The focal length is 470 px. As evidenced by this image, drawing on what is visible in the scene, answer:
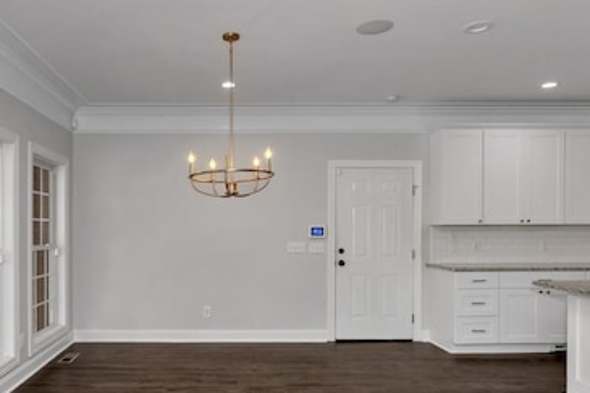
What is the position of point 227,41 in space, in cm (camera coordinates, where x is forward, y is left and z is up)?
(345, 51, 111)

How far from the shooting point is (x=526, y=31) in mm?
3684

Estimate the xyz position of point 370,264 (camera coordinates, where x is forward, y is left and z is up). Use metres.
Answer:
(5.61, -0.84, -0.80)

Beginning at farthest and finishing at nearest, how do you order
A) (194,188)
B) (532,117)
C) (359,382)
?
(532,117) → (194,188) → (359,382)

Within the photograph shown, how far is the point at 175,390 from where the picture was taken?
3.63m

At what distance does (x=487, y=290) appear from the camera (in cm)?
526

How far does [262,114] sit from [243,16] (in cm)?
234

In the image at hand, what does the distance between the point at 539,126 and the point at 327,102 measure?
2.27 meters

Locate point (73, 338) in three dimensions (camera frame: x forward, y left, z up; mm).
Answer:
(4948, 2525, -1622)

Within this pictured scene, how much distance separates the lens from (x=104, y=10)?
9.44 feet

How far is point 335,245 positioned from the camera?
5.54 m

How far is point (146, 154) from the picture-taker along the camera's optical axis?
5264 mm

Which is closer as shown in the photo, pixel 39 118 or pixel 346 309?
pixel 39 118

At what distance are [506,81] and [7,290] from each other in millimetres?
4849

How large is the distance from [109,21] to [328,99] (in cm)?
268

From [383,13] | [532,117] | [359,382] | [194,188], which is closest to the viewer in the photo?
[383,13]

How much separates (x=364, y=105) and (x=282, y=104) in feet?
3.09

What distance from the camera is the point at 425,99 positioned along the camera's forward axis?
5432 mm

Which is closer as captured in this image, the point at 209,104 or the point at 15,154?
the point at 15,154

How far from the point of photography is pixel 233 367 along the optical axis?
4308 mm

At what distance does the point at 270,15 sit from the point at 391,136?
2932 mm

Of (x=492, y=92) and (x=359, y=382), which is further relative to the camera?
(x=492, y=92)

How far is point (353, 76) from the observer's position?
4.52 m
